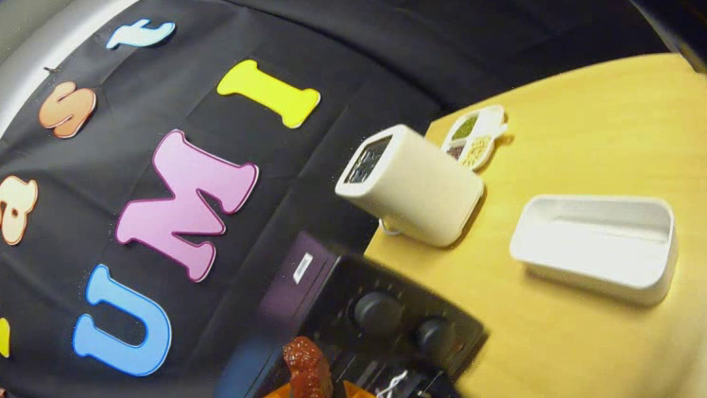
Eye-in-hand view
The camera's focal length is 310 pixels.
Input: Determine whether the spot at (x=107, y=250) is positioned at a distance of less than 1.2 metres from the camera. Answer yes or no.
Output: Yes
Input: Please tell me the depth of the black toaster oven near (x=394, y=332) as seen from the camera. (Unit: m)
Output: 0.219
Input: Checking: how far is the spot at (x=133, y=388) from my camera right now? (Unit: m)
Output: 0.544
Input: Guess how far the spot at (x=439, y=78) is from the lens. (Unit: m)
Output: 0.955
